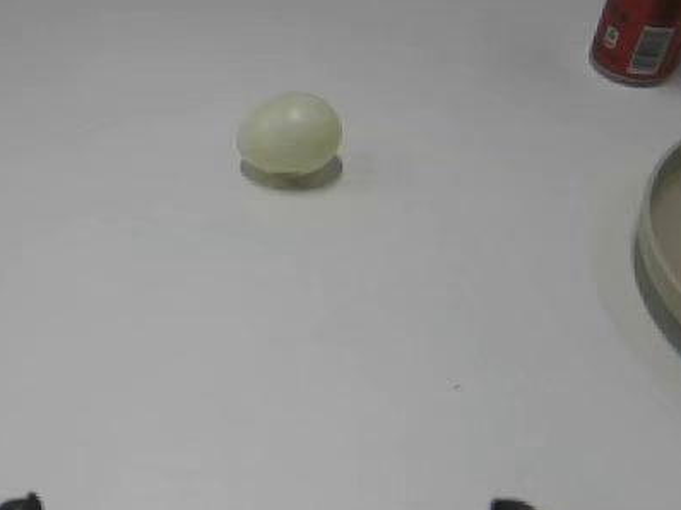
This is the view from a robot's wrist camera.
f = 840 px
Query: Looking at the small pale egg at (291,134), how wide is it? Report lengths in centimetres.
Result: 5.7cm
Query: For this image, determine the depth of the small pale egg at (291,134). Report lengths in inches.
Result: 17.9in
